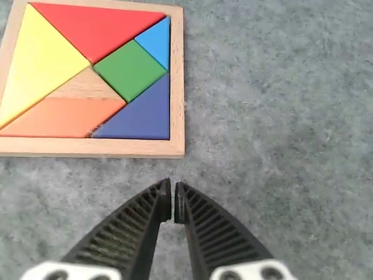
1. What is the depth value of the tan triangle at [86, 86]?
~17.6 centimeters
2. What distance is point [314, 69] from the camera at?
~19.6 centimeters
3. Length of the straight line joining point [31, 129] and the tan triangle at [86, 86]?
~4.3 centimeters
